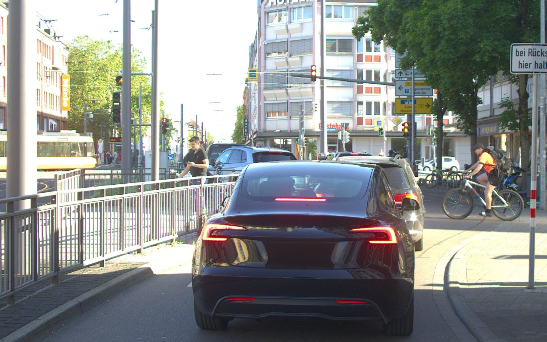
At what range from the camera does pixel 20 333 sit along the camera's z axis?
7366mm

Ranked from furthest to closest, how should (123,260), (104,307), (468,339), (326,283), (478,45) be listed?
(478,45)
(123,260)
(104,307)
(468,339)
(326,283)

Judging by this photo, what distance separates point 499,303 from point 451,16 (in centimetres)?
1956

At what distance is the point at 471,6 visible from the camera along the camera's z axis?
96.3ft

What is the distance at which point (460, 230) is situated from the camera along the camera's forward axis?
1872 centimetres

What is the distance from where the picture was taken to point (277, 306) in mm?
7389

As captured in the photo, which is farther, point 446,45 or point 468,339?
point 446,45

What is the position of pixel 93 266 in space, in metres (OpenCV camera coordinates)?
(-2.02, 1.11, 11.08)

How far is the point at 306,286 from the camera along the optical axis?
7.40m

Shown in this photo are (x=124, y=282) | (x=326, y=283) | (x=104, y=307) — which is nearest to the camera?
(x=326, y=283)

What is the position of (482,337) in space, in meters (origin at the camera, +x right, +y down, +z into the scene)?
(1.78, 1.42, 8.22)

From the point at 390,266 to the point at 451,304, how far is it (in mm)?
2829

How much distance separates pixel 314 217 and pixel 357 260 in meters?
0.55

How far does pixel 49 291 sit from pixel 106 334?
1664mm

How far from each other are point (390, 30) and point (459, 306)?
113 feet

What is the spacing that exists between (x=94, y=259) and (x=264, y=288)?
4147mm

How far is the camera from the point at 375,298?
735 cm

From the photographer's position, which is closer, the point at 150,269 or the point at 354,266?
the point at 354,266

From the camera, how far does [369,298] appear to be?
7.41m

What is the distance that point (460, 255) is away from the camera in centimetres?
1446

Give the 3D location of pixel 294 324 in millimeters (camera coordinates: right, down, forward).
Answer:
(184, 1237, 7771)

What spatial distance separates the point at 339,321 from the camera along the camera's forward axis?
738 cm

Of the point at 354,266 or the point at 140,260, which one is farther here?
the point at 140,260
